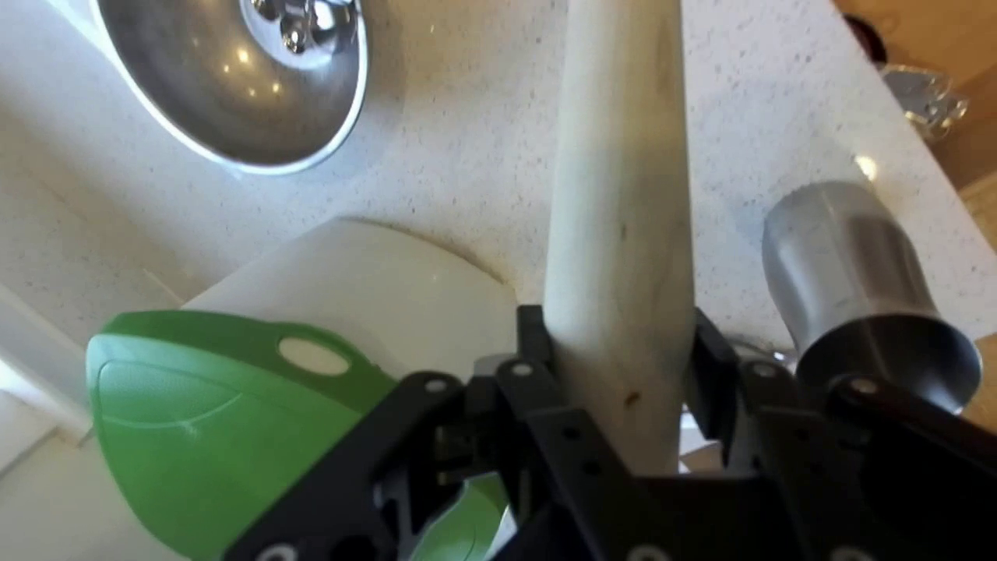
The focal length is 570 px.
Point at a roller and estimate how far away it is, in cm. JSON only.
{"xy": [623, 179], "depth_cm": 15.2}
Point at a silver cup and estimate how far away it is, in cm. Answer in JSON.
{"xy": [845, 261], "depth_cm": 33.6}
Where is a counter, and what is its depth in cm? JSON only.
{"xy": [467, 148], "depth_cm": 44.8}
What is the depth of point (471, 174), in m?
0.460
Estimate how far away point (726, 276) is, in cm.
45.1
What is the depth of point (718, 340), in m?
0.145
